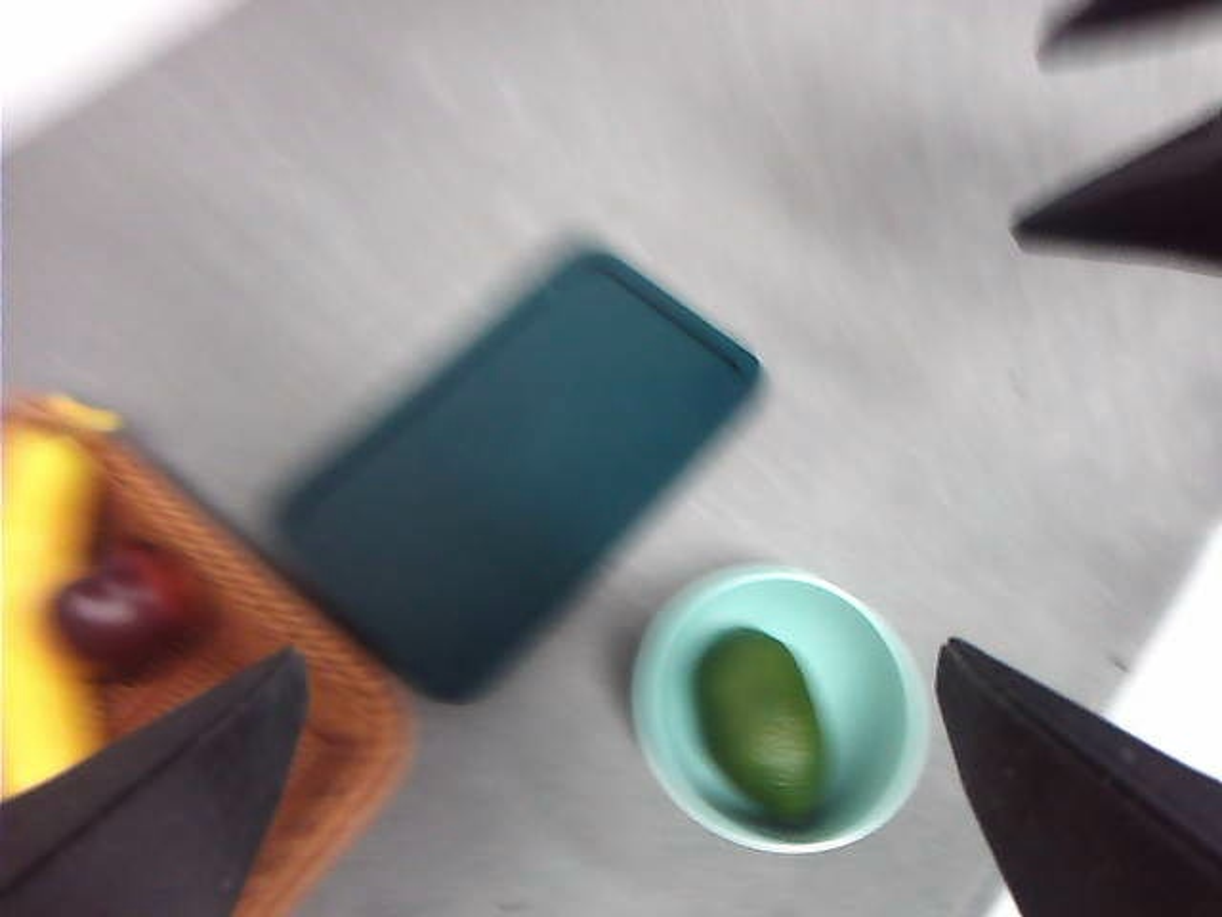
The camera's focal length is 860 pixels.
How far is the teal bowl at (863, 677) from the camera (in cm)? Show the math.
Actual size ≈ 12.2 cm
Edges: (682, 808), (875, 615)
Size in pixels = sqrt((875 - 682)^2 + (808 - 615)^2) = 273 px
Depth = focal length * actual size / size in pixels = 860 * 12.2 / 273 = 38.4 cm
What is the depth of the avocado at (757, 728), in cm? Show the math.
Actual size ≈ 5.0 cm
Edges: (709, 746), (813, 709)
Size in pixels = sqrt((813 - 709)^2 + (746 - 709)^2) = 110 px
Depth = focal length * actual size / size in pixels = 860 * 5.0 / 110 = 39.1 cm
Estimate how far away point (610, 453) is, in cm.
49.9
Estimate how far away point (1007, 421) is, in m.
0.502
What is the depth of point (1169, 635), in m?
0.441
